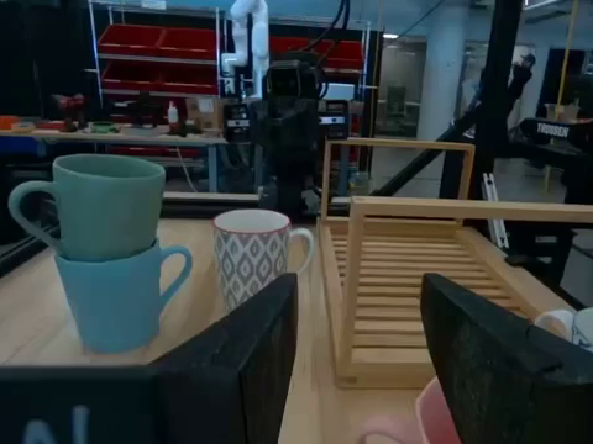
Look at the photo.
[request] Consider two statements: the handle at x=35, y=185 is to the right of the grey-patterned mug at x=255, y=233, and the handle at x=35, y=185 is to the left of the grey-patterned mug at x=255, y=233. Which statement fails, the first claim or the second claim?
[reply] The first claim.
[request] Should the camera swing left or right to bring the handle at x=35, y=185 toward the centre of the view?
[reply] Left.
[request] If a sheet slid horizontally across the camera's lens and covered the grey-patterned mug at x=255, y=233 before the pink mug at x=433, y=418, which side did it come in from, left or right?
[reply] Left.
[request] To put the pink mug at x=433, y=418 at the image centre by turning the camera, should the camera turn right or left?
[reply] Right.
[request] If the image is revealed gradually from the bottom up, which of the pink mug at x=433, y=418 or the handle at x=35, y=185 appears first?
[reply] The pink mug.
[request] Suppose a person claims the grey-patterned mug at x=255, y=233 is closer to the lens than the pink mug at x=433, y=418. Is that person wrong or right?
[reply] Wrong.
